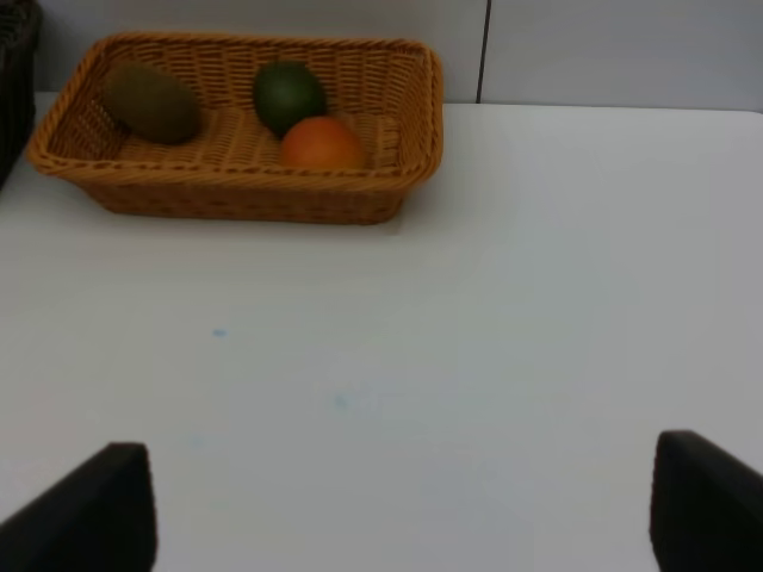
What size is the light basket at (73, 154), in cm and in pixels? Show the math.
Real size ≈ 29.7 cm
Edges: (41, 121), (442, 134)
Apparent size = √((442 - 41)² + (134 - 121)²) = 401 px
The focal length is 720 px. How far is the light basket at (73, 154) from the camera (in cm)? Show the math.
Depth = focal length × real size / apparent size = 720 × 29.7 / 401 = 53.3 cm
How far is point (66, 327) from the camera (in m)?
0.49
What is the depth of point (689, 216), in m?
0.56
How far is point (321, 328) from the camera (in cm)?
48.7
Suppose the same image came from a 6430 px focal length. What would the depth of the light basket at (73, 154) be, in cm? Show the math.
Depth = focal length × real size / apparent size = 6430 × 29.7 / 401 = 476.2 cm
